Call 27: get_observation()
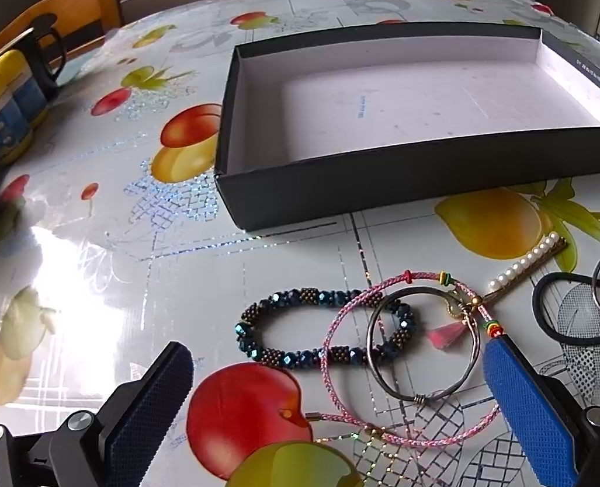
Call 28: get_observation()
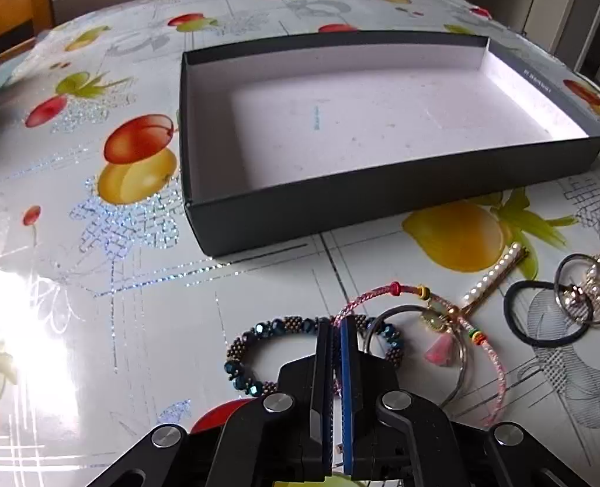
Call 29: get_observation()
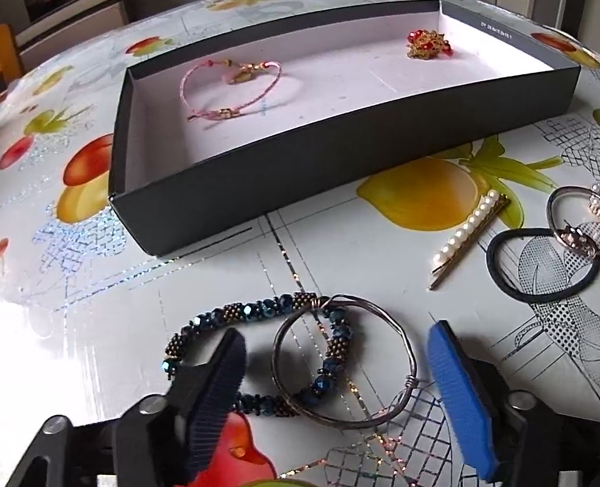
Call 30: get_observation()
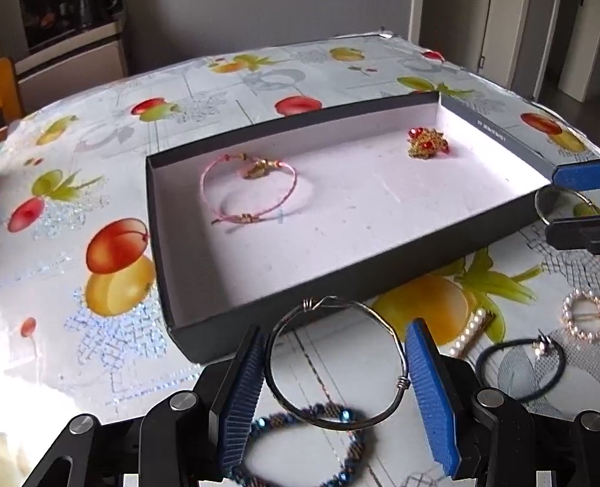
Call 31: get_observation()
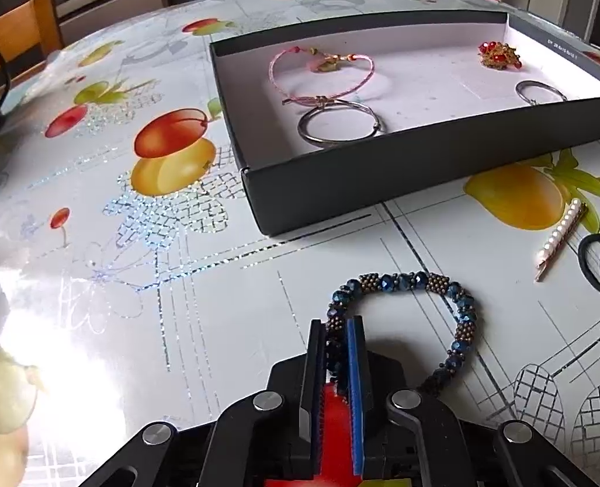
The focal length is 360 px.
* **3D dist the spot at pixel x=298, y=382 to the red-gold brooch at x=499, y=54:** 12.5 inches
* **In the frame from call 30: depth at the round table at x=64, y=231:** 10.8 inches
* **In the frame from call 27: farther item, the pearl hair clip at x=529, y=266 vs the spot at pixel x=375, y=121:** the spot at pixel x=375, y=121
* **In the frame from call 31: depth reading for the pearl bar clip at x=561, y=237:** 5.6 inches
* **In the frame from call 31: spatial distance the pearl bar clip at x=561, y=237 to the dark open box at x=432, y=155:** 3.0 inches
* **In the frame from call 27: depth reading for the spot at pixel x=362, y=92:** 10.0 inches
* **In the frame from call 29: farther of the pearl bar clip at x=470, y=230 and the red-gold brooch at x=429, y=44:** the red-gold brooch
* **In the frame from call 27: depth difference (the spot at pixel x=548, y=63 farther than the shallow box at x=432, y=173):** 3.3 inches
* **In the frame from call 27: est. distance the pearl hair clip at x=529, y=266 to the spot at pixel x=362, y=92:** 7.0 inches
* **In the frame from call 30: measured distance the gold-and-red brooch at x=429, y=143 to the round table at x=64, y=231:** 13.5 inches
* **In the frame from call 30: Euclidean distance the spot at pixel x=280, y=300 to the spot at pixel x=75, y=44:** 43.0 inches
